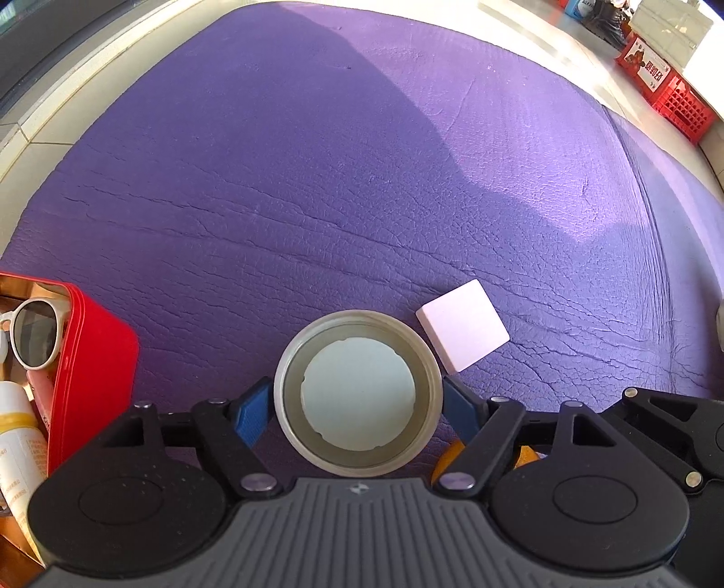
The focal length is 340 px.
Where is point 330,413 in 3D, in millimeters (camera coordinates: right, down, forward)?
(-11, 45, 132)

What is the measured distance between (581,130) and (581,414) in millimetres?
395

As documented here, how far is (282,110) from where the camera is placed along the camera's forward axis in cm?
24.8

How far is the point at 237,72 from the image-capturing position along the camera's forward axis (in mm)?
270

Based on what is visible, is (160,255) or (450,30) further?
(450,30)

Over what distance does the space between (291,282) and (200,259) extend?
0.059 meters

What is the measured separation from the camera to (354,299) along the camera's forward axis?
0.190 meters

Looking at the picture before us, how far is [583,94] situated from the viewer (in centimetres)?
36.2

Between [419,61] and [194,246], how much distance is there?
31.8 cm

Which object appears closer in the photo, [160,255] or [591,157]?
[160,255]

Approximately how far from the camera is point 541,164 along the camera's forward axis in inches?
10.37

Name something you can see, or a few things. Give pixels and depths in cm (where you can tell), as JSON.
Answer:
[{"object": "round grey-rimmed lid", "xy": [357, 393], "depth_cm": 13.7}, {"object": "white square block", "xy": [461, 329], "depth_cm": 17.8}, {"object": "red tin", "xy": [91, 357], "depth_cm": 11.7}, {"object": "purple mat", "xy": [316, 180], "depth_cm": 22.0}, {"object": "bottle", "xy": [16, 434]}]

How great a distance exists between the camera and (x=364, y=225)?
21.0cm

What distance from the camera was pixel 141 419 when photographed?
7.8 cm

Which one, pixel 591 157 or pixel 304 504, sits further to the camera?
pixel 591 157

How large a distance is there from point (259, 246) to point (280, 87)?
0.582 feet

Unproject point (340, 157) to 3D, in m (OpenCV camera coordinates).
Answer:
(-0.013, -0.105, 0.231)

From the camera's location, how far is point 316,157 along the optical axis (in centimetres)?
22.9
